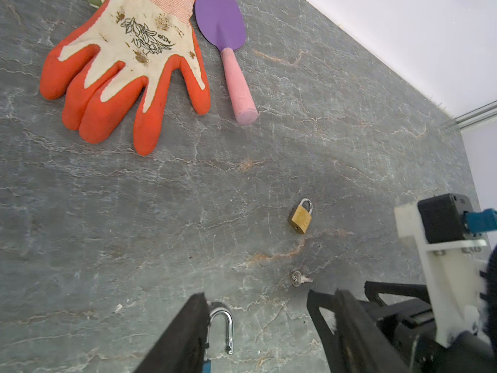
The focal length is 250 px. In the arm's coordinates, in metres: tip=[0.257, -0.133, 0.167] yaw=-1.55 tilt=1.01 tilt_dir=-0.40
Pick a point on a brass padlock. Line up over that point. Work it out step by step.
Brass padlock: at (300, 219)
Going straight down, the gripper lands at: (163, 297)
Error right in the image ≈ 0.145 m
Error up in the image ≈ 0.076 m
Image right, in the arm's axes = (cos(yaw), sin(yaw)) = (cos(-1.55), sin(-1.55)) = (0.021, -1.000)
Image up, in the arm's axes = (-sin(yaw), cos(yaw)) = (1.000, 0.021)
Move = error right × image right + error up × image up = 0.145 × (0.021, -1.000) + 0.076 × (1.000, 0.021) = (0.079, -0.143) m
Goal = tip + move = (0.257, -0.133) + (0.079, -0.143) = (0.336, -0.276) m
Distance to move = √(0.079² + (-0.143)²) = 0.163 m
Lined up before moving (within 0.02 m)? 0.163 ≥ 0.02, so no
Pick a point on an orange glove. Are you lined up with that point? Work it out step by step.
Orange glove: at (122, 53)
Going straight down, the gripper lands at: (163, 297)
Error right in the image ≈ -0.074 m
Error up in the image ≈ 0.196 m
Image right, in the arm's axes = (cos(yaw), sin(yaw)) = (cos(-1.55), sin(-1.55)) = (0.021, -1.000)
Image up, in the arm's axes = (-sin(yaw), cos(yaw)) = (1.000, 0.021)
Move = error right × image right + error up × image up = -0.074 × (0.021, -1.000) + 0.196 × (1.000, 0.021) = (0.194, 0.078) m
Goal = tip + move = (0.257, -0.133) + (0.194, 0.078) = (0.451, -0.055) m
Distance to move = √(0.194² + 0.078²) = 0.209 m
Lined up (within 0.02 m)? 0.209 ≥ 0.02, so no
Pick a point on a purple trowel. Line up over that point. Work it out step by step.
Purple trowel: at (218, 16)
Going straight down, the gripper lands at: (163, 297)
Error right in the image ≈ 0.017 m
Error up in the image ≈ 0.316 m
Image right, in the arm's axes = (cos(yaw), sin(yaw)) = (cos(-1.55), sin(-1.55)) = (0.021, -1.000)
Image up, in the arm's axes = (-sin(yaw), cos(yaw)) = (1.000, 0.021)
Move = error right × image right + error up × image up = 0.017 × (0.021, -1.000) + 0.316 × (1.000, 0.021) = (0.316, -0.010) m
Goal = tip + move = (0.257, -0.133) + (0.316, -0.010) = (0.573, -0.143) m
Distance to move = √(0.316² + (-0.010)²) = 0.316 m
Lined up before moving (within 0.02 m)? 0.316 ≥ 0.02, so no
